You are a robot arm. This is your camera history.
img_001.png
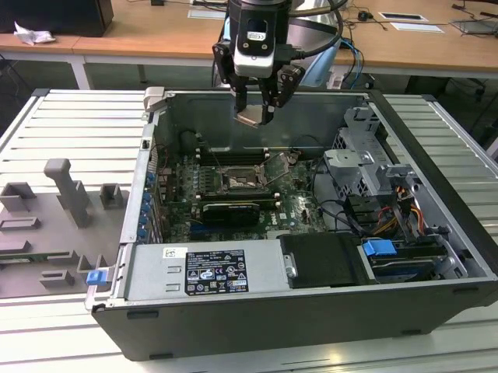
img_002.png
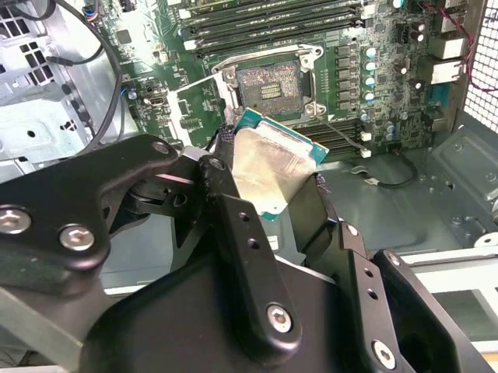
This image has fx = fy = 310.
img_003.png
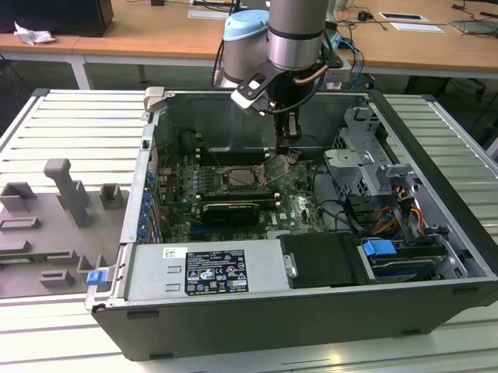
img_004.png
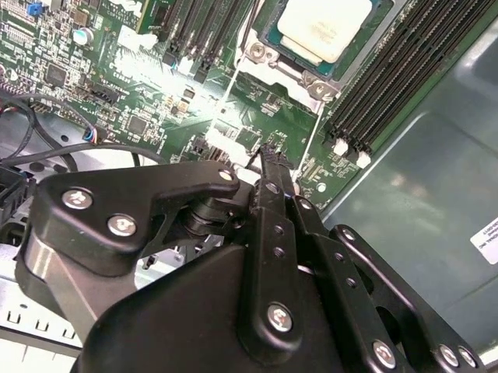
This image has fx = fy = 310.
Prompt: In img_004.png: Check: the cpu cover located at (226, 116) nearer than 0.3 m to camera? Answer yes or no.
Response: yes

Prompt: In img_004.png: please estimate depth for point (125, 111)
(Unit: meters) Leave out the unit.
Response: 0.215

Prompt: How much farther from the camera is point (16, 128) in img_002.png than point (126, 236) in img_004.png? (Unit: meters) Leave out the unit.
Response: 0.169

